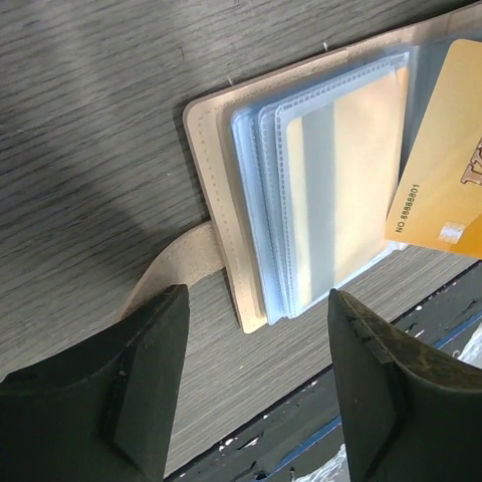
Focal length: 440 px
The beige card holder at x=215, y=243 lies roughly 0.02 metres from the fingertips.
